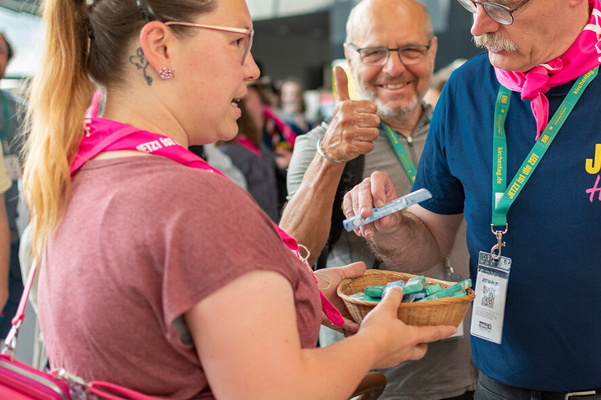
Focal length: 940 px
Prompt: Give the depth of the eyeglasses seen at [495, 7] relative to the camera.
Response: The eyeglasses seen at [495, 7] sits about 144cm away.

Prompt: Give the depth of the name badge seen at [489, 297] relative to the camera.
Response: The name badge seen at [489, 297] sits about 143cm away.

Prompt: Give the depth of the wicker basket seen at [405, 310] relative to the camera.
Response: The wicker basket seen at [405, 310] sits about 130cm away.

